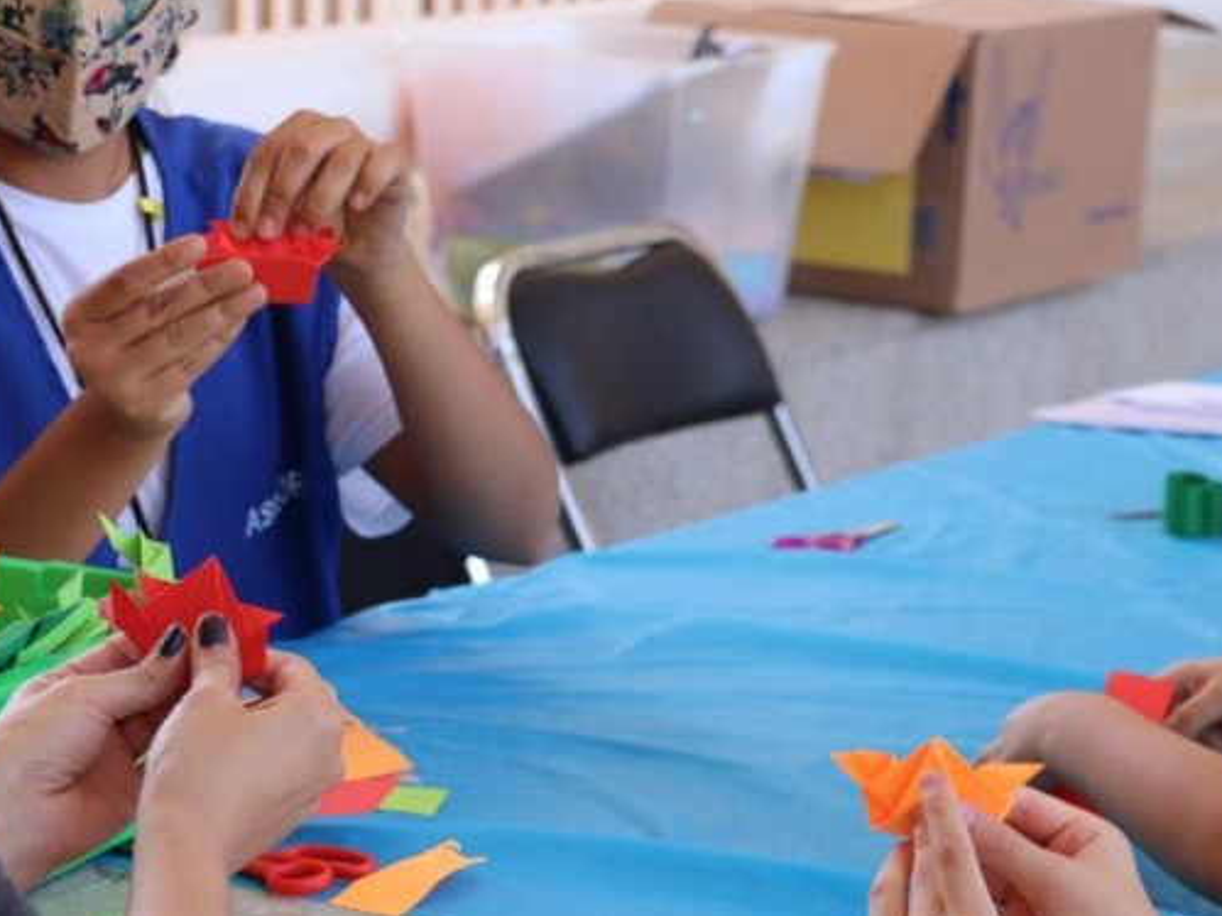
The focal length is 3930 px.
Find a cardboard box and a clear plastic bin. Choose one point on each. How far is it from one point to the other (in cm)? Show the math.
Cardboard box: pixel (963, 140), depth ≈ 353.3 cm
Clear plastic bin: pixel (613, 138), depth ≈ 340.0 cm
Gap in the image plane ≈ 32.0 cm
Depth gap = 353.3 - 340.0 = 13.3 cm
Total distance = √(gap in the image plane² + depth gap²) = √(32.0² + 13.3²) = 34.7 cm
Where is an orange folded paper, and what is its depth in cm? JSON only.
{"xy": [907, 772], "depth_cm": 172.3}
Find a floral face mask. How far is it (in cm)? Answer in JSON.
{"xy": [52, 45], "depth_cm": 221.9}
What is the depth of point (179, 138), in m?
2.368
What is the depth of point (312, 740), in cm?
169.8
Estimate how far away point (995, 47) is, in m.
3.514
